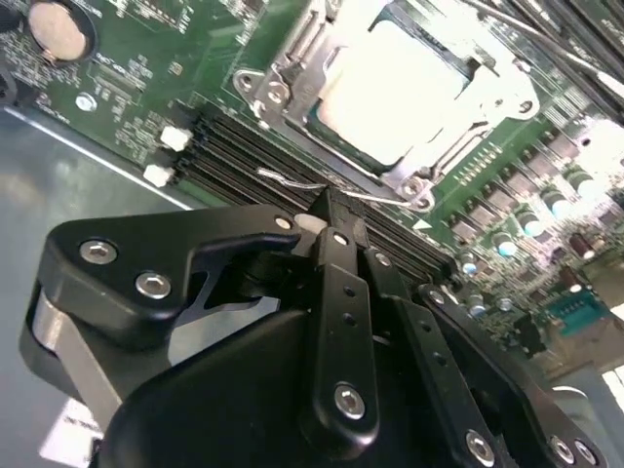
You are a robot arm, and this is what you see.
### Pixel (15, 210) is how far from the camera?
The depth is 19.1 cm.

### How far away from the viewer does pixel (115, 281) sit?
6.8 cm.

### depth of pixel (38, 88)
The depth is 16.2 cm.

### What's the length of the vector from pixel (476, 140) to pixel (391, 238)?
That's roughly 6.2 cm.

